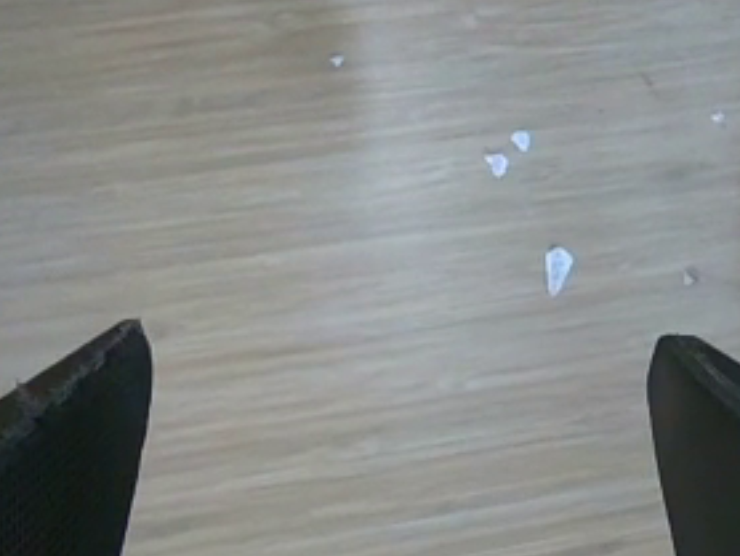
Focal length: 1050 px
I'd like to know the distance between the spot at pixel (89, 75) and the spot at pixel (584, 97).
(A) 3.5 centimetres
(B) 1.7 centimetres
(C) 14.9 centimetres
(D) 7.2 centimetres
(C) 14.9 centimetres
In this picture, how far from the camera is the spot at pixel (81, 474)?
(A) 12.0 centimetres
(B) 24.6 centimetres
(A) 12.0 centimetres
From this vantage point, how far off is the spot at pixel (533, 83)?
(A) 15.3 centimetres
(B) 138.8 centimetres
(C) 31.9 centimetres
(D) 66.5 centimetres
(C) 31.9 centimetres
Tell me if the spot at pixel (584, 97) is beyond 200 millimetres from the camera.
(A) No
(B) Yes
(B) Yes
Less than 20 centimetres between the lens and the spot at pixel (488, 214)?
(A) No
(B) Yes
(A) No
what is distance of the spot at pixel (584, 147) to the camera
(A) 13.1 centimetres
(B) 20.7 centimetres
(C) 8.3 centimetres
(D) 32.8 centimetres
(D) 32.8 centimetres
